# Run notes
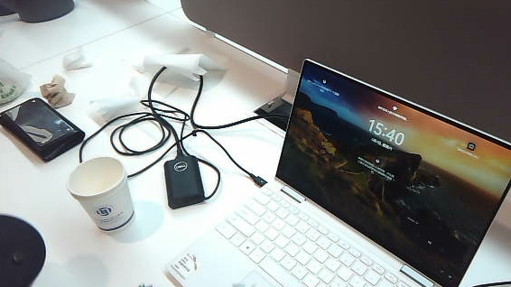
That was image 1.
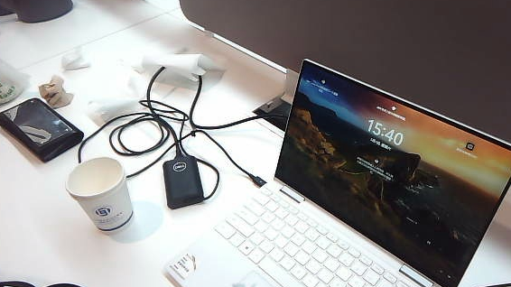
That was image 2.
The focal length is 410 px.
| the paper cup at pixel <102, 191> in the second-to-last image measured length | 0.112 meters |
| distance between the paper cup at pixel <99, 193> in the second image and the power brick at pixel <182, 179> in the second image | 0.135 meters |
